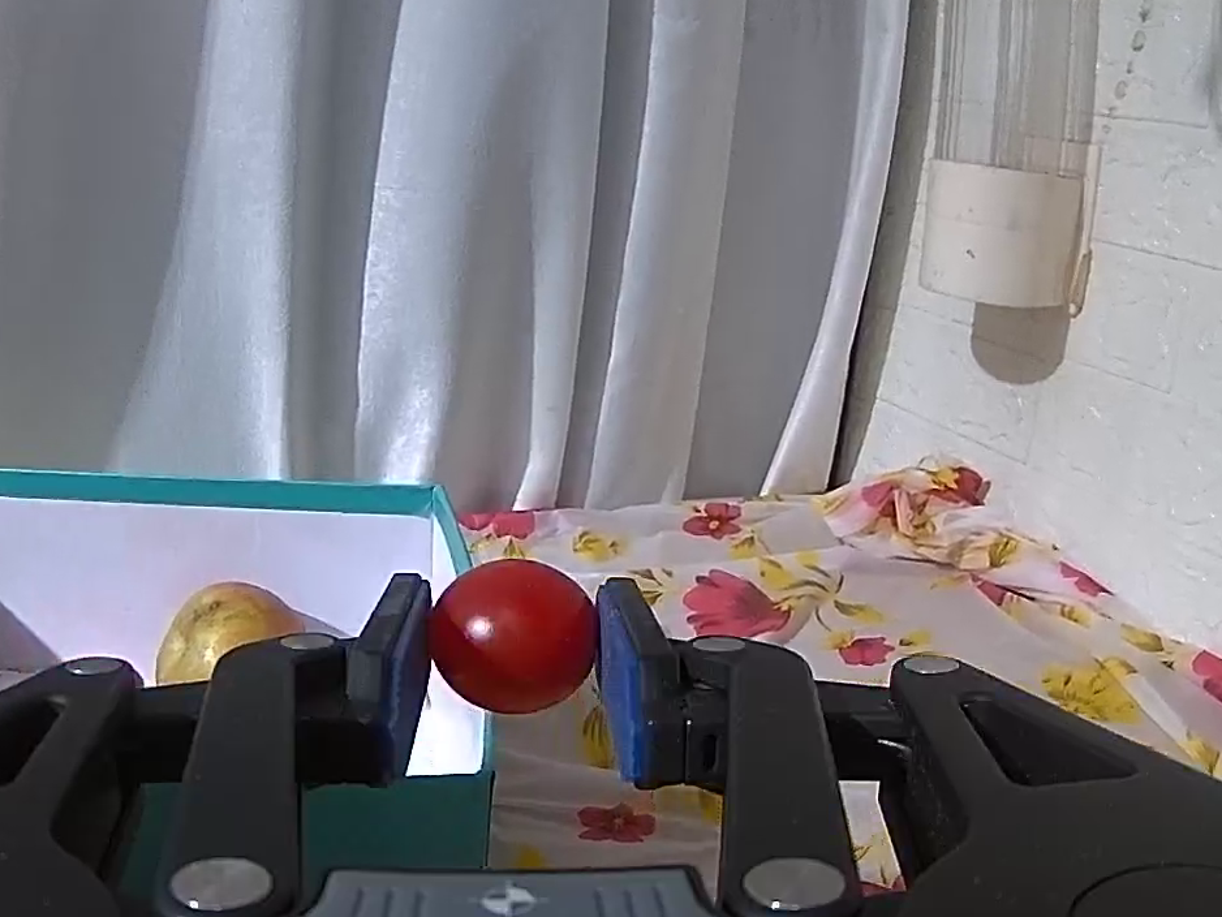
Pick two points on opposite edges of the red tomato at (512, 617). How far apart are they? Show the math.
Real size ≈ 2.2 cm
Opposite edges: (512, 560), (512, 713)
Size in the image = 713 − 560 = 153 px
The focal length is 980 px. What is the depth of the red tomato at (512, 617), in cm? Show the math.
Distance = focal length × real size / size in the image = 980 × 2.2 / 153 = 14.1 cm
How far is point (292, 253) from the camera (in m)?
0.550
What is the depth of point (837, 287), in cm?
67.8
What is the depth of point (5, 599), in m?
0.413
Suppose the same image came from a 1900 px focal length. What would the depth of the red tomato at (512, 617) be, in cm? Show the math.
Distance = focal length × real size / size in the image = 1900 × 2.2 / 153 = 27.3 cm
